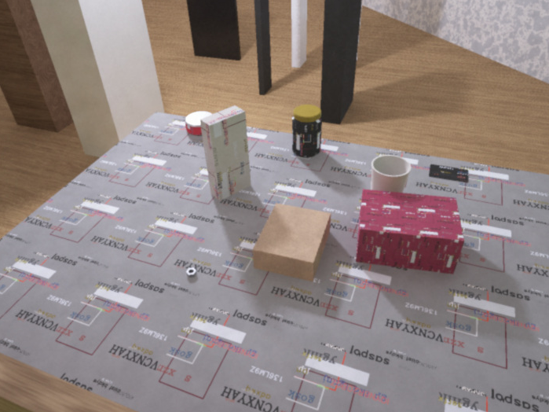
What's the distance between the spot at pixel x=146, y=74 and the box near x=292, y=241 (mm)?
1968 mm

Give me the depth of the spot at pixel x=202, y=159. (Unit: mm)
1118 mm

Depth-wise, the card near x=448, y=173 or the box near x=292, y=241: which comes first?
the box

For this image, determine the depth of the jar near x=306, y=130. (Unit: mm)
1053 mm

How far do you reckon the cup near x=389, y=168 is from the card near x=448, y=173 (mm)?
206 mm

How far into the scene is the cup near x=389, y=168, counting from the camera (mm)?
918 mm

